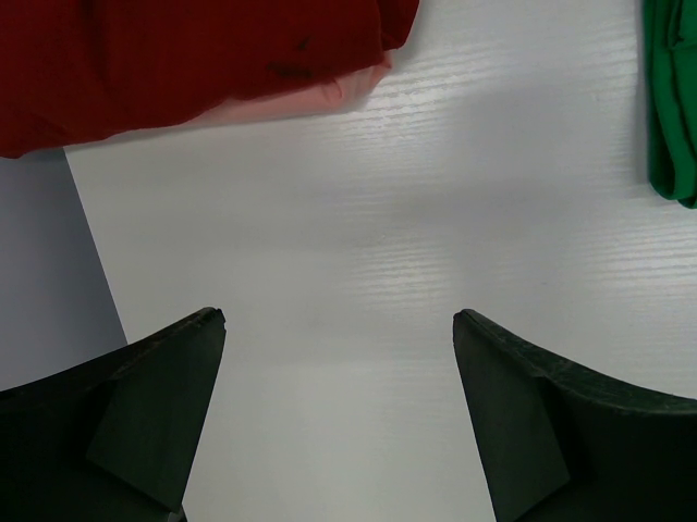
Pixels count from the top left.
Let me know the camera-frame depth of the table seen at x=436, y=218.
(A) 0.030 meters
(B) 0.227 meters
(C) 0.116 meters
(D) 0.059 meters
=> (B) 0.227 meters
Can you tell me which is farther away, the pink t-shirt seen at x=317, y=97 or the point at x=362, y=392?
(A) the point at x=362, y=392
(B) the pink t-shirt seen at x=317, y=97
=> (A) the point at x=362, y=392
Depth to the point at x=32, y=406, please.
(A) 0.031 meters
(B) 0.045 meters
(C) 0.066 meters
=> (C) 0.066 meters
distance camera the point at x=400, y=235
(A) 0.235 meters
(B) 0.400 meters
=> (A) 0.235 meters
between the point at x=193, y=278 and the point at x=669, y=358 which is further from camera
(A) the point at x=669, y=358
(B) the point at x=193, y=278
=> (B) the point at x=193, y=278
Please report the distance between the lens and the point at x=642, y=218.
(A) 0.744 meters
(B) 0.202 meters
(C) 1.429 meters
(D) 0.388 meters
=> (B) 0.202 meters
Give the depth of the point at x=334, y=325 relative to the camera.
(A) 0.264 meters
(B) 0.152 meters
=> (A) 0.264 meters
